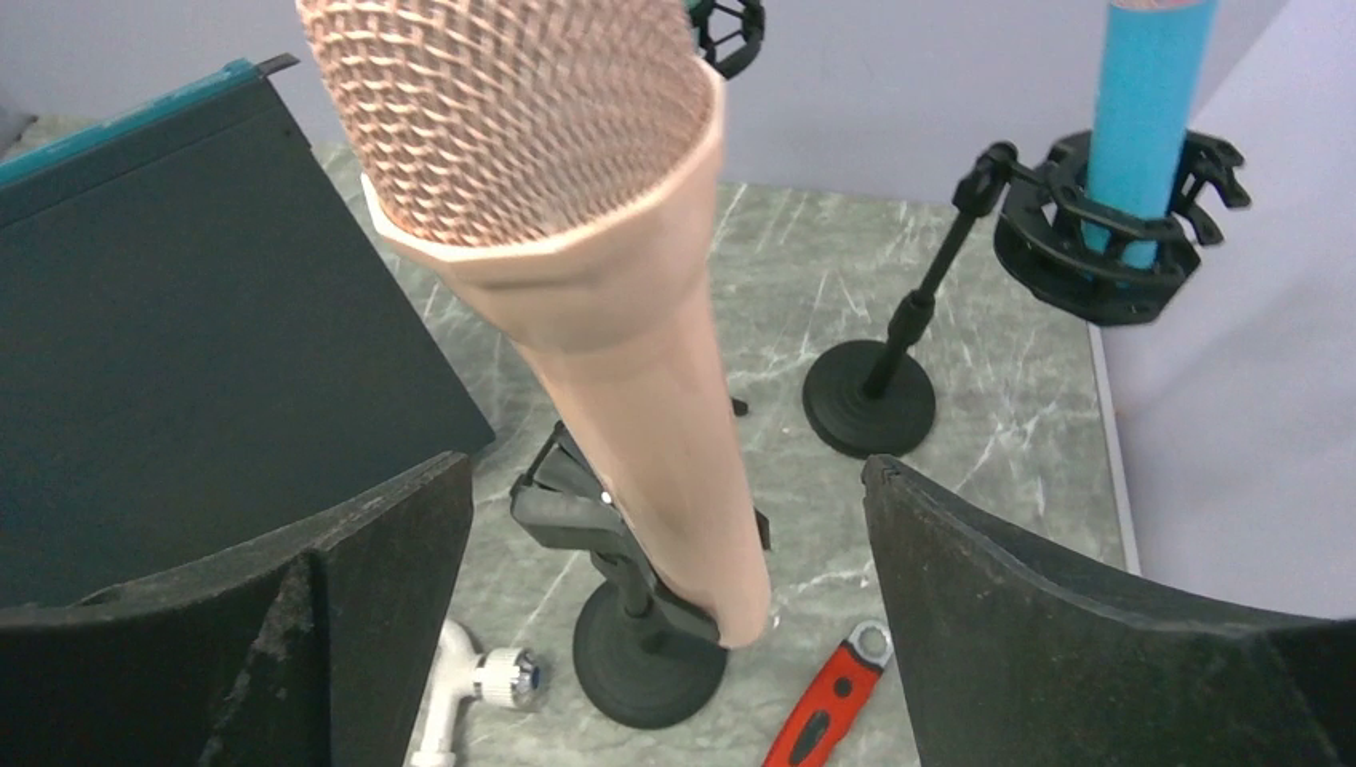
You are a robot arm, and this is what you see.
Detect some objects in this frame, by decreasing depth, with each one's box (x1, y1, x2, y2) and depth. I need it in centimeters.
- black holder stand: [510, 423, 728, 729], 48.0 cm
- red utility knife: [763, 620, 892, 767], 47.5 cm
- white plastic pipe: [409, 620, 542, 767], 45.3 cm
- black holder stand: [803, 133, 1250, 459], 29.4 cm
- blue cylinder: [1084, 0, 1218, 268], 25.1 cm
- beige mesh microphone: [297, 0, 771, 647], 7.6 cm

